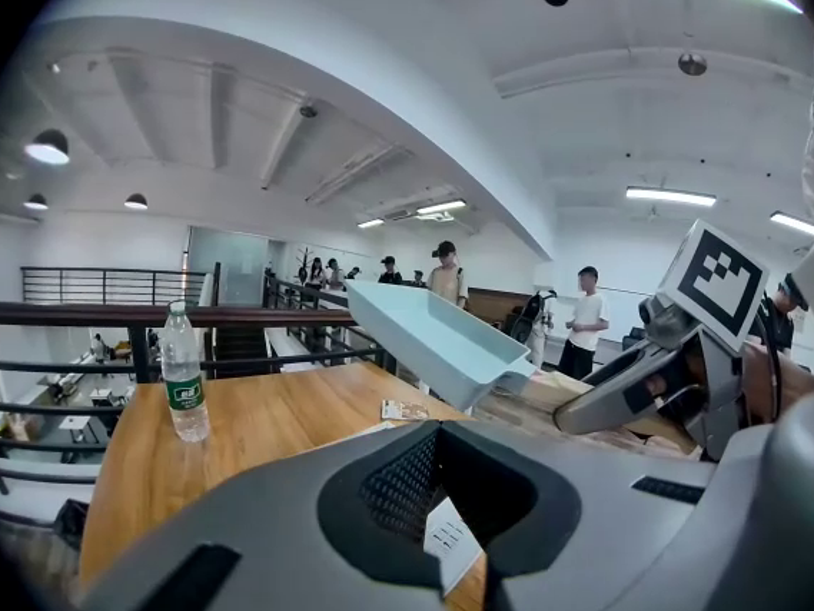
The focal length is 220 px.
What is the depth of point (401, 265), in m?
6.401
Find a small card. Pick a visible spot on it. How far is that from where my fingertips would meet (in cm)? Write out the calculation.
Where the fingertips would meet: pixel (449, 415), depth ≈ 11.0 cm
Small card: pixel (394, 409), depth ≈ 64.4 cm
Ahead = object depth − fingertip depth = 64.4 − 11.0 = 53.4 cm
Right of the fingertips ≈ -13.6 cm
Down from the fingertips ≈ 24.4 cm
Distance = √(ahead² + right² + down²) = √(53.4² + (-13.6)² + 24.4²) = 60.3 cm
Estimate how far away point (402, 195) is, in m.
4.646
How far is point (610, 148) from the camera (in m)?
1.933
